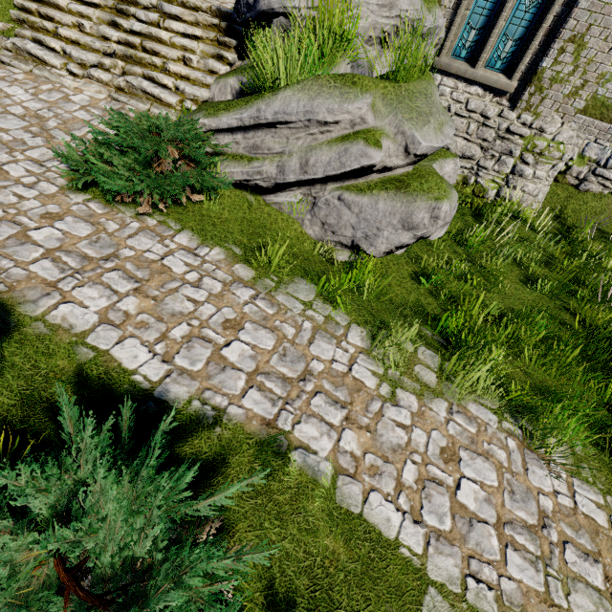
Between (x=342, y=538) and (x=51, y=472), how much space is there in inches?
83.6

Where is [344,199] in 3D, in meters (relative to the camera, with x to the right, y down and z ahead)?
(0.64, -1.77, 5.09)

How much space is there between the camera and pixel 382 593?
7.61 feet

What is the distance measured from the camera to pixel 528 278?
22.7 ft

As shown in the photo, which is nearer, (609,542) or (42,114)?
(609,542)

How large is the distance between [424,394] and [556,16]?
1016 cm

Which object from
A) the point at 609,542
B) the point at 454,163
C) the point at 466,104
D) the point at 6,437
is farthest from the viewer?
the point at 466,104

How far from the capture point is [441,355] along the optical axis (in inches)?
168

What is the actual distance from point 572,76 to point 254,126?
875cm

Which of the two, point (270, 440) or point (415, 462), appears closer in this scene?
point (270, 440)

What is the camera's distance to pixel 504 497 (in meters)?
3.12

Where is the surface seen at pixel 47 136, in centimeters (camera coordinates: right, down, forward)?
(-426, -280, 504)

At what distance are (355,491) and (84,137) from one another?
21.9 ft

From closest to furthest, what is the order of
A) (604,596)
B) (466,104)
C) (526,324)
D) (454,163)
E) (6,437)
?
(6,437), (604,596), (526,324), (454,163), (466,104)

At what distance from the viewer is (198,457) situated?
259 cm

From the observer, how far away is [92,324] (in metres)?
3.11

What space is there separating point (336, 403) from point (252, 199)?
384 cm

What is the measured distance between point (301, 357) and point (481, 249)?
239 inches

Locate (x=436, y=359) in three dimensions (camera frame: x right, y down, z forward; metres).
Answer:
(1.78, 0.73, 4.18)

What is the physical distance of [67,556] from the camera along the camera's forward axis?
5.26 feet

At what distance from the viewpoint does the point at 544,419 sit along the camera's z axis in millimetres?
3775

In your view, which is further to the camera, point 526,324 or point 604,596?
point 526,324

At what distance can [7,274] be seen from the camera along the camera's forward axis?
3205mm
